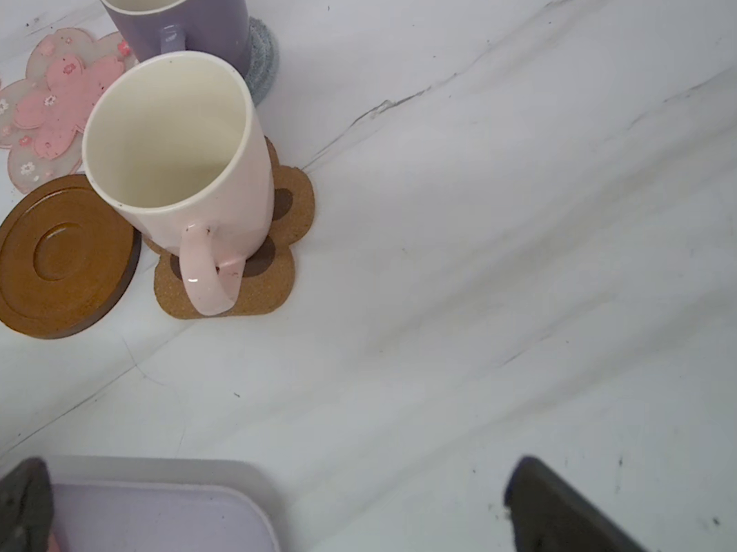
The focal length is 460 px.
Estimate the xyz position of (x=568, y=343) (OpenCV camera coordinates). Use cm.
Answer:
(9.9, 3.0, 27.0)

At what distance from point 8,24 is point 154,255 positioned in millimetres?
294

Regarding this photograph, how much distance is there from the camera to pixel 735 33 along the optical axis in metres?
0.327

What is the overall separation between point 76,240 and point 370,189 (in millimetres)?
201

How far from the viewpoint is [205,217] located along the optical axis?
0.616ft

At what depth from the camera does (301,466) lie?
0.824 feet

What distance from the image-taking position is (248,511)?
0.784ft

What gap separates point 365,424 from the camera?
0.258m

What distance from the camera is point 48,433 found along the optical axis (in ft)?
0.832

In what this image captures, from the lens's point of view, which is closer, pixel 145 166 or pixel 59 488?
pixel 145 166

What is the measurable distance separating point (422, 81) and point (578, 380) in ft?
0.637

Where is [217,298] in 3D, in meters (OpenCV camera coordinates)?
(-0.064, 0.009, 0.189)

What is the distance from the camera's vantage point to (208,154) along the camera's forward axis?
246 millimetres

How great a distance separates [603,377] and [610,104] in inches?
6.23

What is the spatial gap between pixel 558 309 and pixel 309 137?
17.8 cm

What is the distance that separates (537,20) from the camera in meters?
0.337

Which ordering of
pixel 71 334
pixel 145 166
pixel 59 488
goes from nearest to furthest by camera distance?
pixel 145 166
pixel 59 488
pixel 71 334

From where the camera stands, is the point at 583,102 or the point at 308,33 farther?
the point at 308,33

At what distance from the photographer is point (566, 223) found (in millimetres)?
290

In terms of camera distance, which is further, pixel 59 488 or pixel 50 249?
pixel 50 249

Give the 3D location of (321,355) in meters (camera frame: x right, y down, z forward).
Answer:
(-0.029, 0.041, 0.268)

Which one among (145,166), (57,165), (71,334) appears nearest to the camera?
(145,166)

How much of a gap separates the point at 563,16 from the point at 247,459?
33.9 cm
